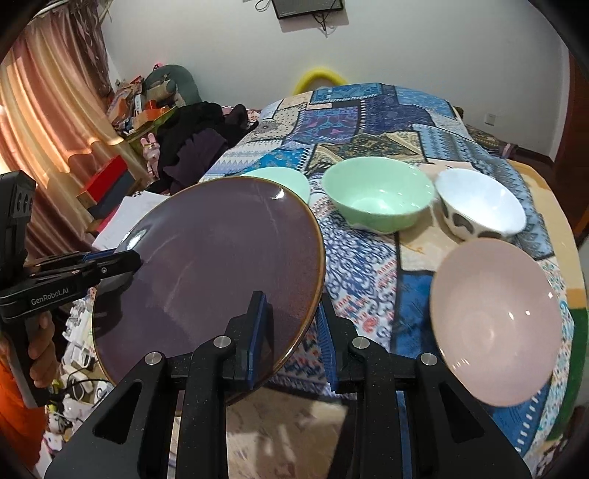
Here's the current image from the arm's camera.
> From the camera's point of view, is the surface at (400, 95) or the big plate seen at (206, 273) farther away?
The surface at (400, 95).
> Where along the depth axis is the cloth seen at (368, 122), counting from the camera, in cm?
50.6 cm.
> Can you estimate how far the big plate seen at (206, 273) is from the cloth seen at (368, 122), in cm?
55.9 cm.
